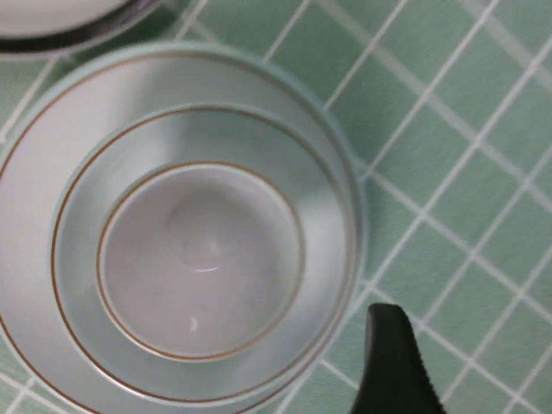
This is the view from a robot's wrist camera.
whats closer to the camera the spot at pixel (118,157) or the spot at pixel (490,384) the spot at pixel (118,157)
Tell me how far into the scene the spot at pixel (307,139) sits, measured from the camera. 252 mm
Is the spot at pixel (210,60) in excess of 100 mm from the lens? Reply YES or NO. YES
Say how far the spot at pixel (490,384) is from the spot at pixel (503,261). 74 mm
